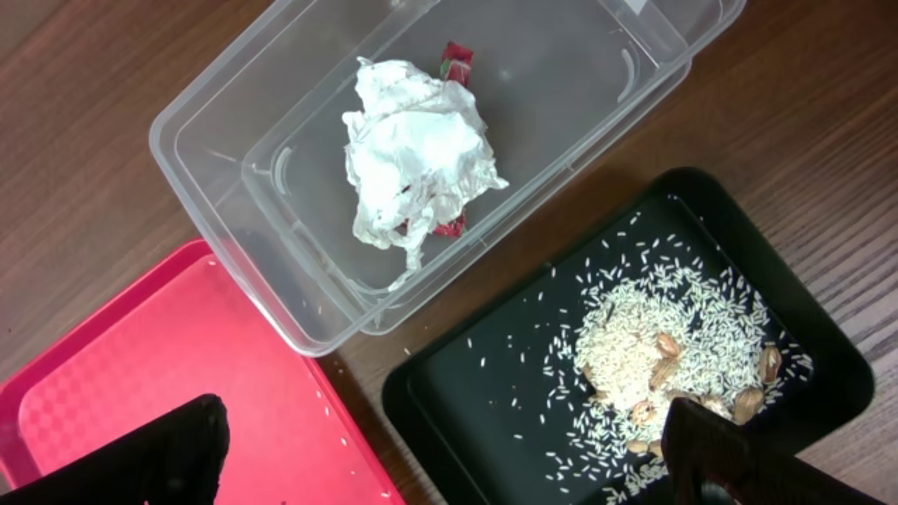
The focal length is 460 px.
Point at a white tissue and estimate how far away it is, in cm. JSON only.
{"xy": [418, 149], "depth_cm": 31.2}
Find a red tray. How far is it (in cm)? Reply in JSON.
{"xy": [178, 341], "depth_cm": 38.6}
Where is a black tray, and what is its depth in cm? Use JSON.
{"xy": [456, 421], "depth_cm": 34.9}
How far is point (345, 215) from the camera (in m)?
0.366
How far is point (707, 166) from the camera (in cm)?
33.0
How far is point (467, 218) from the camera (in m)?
0.350
